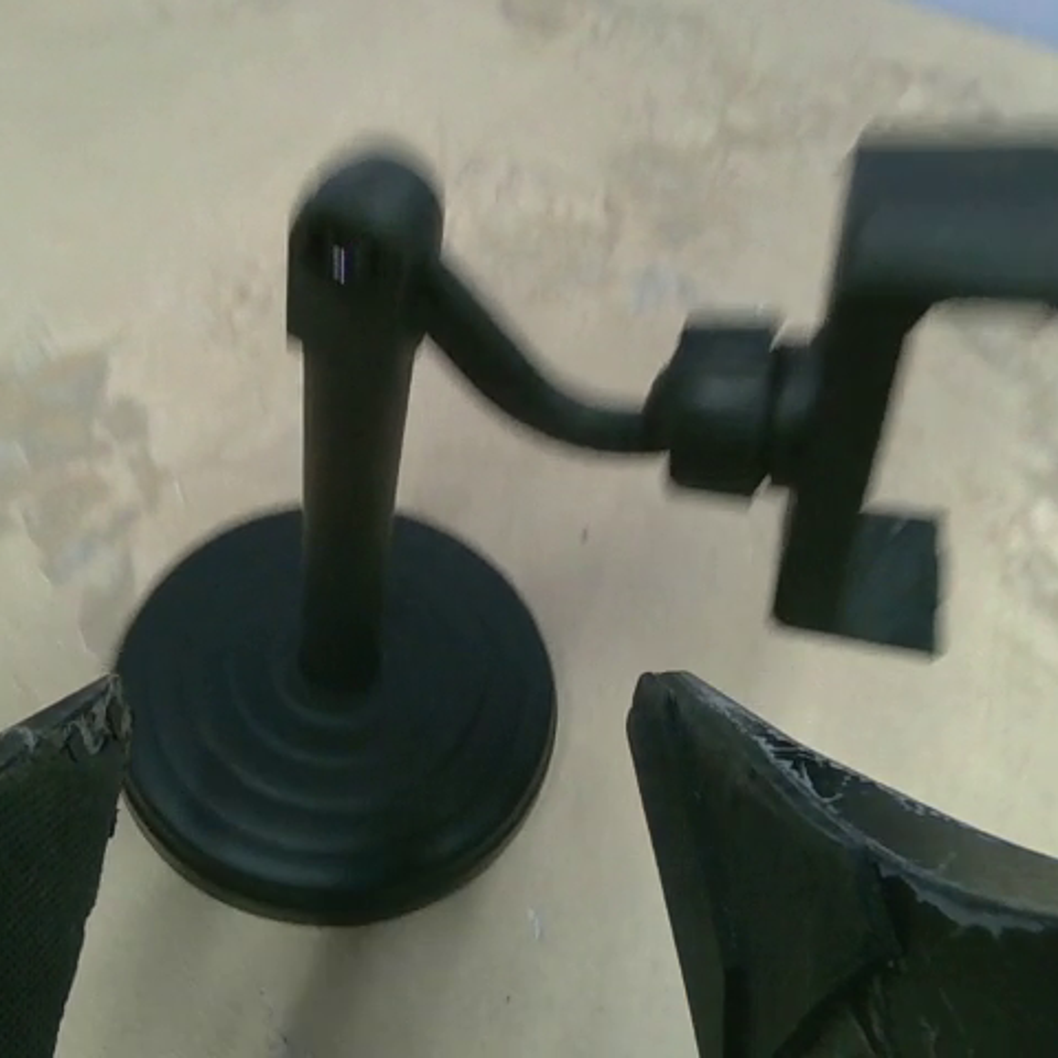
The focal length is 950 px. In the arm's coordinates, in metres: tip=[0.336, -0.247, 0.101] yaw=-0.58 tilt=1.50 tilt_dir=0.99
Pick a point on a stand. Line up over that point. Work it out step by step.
Stand: pixel (336, 671)
Spot straight below the gripper: (384, 873)
Offset right in the image: about -0.013 m
Offset up in the image: about 0.040 m
Image right, in the arm's axes = (cos(yaw), sin(yaw)) = (cos(-0.58), sin(-0.58)) = (0.836, -0.548)
Image up, in the arm's axes = (-sin(yaw), cos(yaw)) = (0.548, 0.836)
Move = offset right * image right + offset up * image up = -0.013 * (0.836, -0.548) + 0.040 * (0.548, 0.836) = (0.011, 0.041) m
New position = tip + move = (0.336, -0.247) + (0.011, 0.041) = (0.347, -0.206) m
Distance to move = sqrt(0.011^2 + 0.041^2) = 0.042 m
Lined up to begin with (within 0.02 m)? 0.042 >= 0.02, so no
